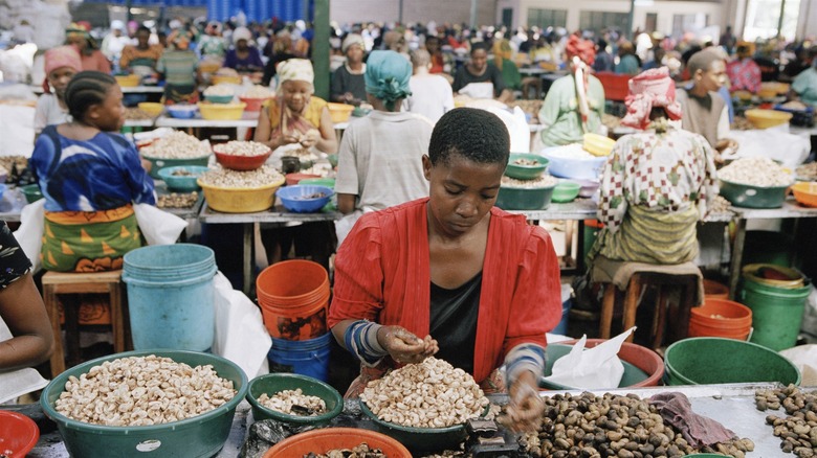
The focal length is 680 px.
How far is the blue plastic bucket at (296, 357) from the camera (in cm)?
392.0
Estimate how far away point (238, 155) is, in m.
4.387
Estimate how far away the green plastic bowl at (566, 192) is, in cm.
481.6
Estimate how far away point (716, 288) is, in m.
5.148
